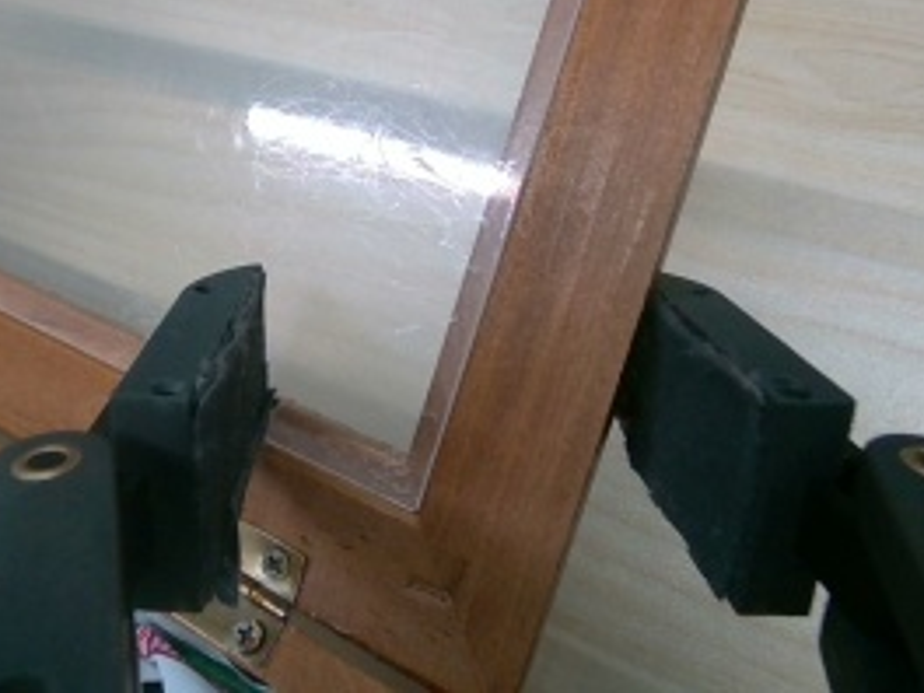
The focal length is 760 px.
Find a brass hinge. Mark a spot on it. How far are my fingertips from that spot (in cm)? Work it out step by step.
Where the fingertips would meet: pixel (436, 316), depth ~ 11.2 cm
Brass hinge: pixel (239, 631), depth ~ 8.7 cm
Ahead = object depth - fingertip depth = 8.7 - 11.2 = -2.5 cm
Right of the fingertips ~ -2.5 cm
Down from the fingertips ~ 3.5 cm
Distance = sqrt(ahead**2 + right**2 + down**2) = sqrt((-2.5)**2 + (-2.5)**2 + 3.5**2) = 5.0 cm
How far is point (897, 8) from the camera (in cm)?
18.5
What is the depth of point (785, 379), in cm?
7.1
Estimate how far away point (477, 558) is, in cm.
8.4
